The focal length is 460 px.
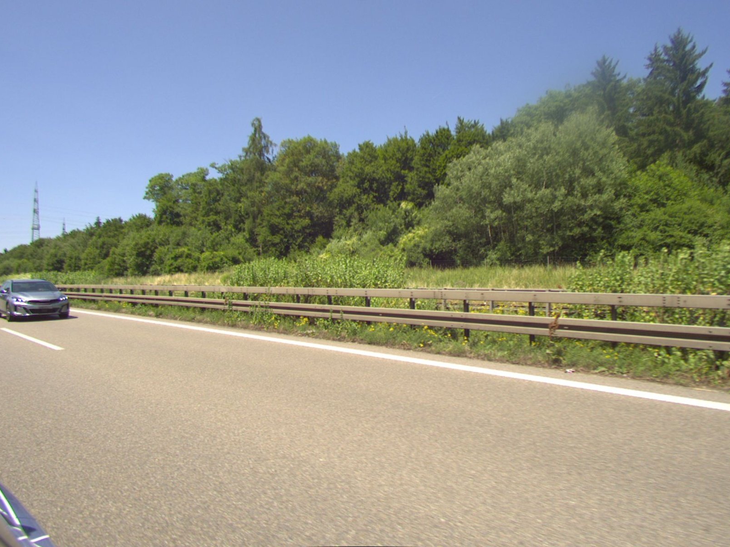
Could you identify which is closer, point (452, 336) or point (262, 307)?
point (452, 336)

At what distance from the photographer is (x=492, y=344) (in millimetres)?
8160

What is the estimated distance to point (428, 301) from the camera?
10.7 m

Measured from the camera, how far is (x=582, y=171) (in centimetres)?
3375

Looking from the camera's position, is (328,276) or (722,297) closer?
(722,297)

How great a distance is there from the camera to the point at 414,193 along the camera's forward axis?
74845 millimetres

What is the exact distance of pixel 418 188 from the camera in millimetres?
76896

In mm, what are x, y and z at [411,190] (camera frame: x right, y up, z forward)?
(7663, 13150, 74457)

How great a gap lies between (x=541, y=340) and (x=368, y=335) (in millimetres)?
3543

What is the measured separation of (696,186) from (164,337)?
1630 inches

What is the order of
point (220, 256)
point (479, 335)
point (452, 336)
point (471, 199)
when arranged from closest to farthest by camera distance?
point (479, 335)
point (452, 336)
point (471, 199)
point (220, 256)

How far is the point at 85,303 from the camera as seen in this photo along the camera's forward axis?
25.4 metres

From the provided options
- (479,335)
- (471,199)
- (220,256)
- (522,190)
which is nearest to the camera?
(479,335)

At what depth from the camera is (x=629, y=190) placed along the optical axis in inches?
1339

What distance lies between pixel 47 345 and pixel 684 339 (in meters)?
12.4

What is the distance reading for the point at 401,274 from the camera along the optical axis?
1287cm

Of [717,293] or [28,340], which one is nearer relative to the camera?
[717,293]

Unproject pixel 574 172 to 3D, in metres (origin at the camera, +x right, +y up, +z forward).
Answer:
(15.33, 7.19, 33.29)

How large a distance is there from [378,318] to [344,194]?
6855 centimetres

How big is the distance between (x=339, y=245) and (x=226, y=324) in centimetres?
5571

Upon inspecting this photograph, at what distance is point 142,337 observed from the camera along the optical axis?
11.6m

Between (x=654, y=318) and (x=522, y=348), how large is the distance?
2.07 meters

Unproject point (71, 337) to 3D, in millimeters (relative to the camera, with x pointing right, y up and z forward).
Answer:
(-7718, -1622, 11970)
